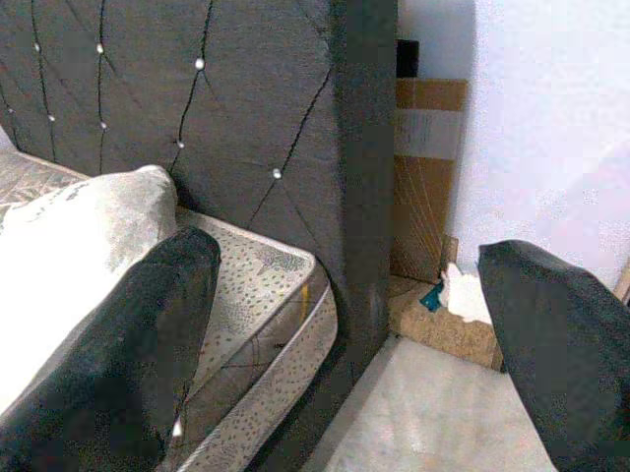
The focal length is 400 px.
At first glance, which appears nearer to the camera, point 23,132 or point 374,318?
point 374,318

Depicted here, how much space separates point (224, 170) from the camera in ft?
2.42

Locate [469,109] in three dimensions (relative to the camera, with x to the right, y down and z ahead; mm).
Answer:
(332, -262, 861)

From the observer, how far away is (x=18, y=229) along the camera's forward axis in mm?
590

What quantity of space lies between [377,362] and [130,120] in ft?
2.54

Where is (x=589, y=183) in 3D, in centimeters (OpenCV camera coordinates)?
(55.2, -9.7, 80.4)

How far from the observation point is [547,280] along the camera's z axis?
0.247ft

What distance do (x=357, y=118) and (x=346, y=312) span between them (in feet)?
1.20

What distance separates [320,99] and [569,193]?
23.91 inches

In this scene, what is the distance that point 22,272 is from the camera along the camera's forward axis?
49.8 cm

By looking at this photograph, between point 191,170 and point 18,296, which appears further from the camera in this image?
point 191,170

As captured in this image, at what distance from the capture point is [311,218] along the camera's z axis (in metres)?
0.67

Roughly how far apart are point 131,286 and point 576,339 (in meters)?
0.08

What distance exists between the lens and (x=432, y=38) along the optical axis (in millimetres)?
834

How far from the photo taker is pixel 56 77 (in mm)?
918

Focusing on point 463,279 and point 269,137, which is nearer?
point 269,137

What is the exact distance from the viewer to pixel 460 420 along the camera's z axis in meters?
0.84

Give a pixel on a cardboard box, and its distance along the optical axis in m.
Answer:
[422, 167], 0.925 m
